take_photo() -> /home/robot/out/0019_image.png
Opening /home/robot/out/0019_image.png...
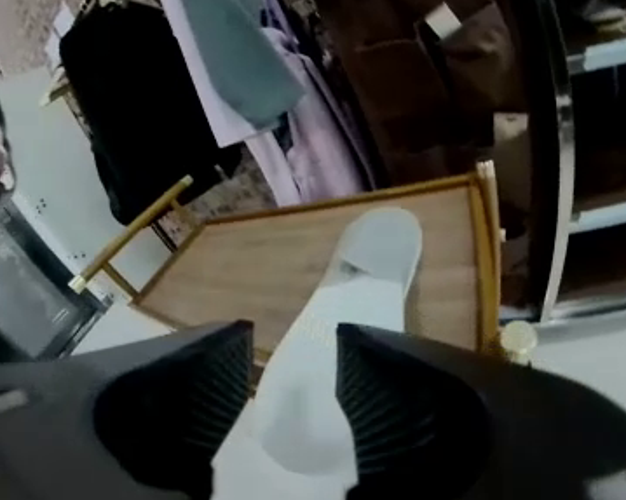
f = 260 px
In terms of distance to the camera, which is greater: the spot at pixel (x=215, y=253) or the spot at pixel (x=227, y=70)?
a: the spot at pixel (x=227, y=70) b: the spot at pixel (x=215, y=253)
b
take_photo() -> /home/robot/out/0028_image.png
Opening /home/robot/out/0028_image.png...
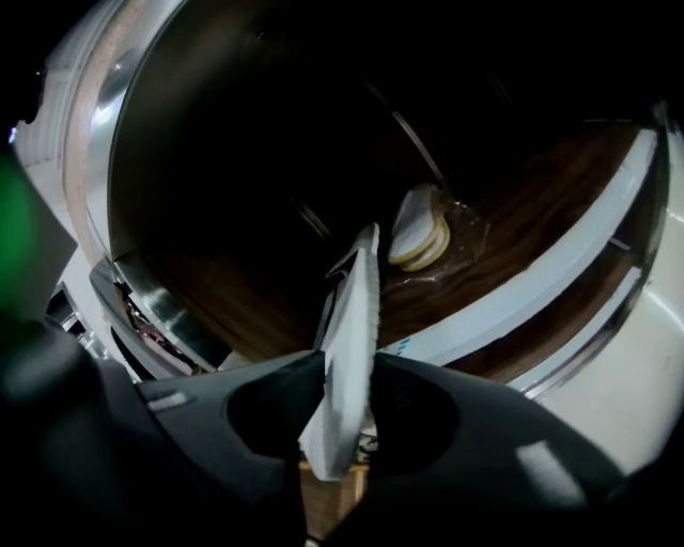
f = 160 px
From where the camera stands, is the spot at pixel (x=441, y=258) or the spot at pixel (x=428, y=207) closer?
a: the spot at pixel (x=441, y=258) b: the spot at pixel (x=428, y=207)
a
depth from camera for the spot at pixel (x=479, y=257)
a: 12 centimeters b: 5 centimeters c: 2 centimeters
a
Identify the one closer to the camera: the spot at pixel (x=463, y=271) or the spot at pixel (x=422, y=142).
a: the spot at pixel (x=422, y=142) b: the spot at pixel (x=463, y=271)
b
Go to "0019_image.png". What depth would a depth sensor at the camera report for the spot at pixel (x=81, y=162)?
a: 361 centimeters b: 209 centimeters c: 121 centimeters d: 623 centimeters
c
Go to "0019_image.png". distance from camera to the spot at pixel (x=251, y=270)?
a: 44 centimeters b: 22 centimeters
a
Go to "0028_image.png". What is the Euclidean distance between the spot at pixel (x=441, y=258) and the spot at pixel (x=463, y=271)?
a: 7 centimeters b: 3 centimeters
b
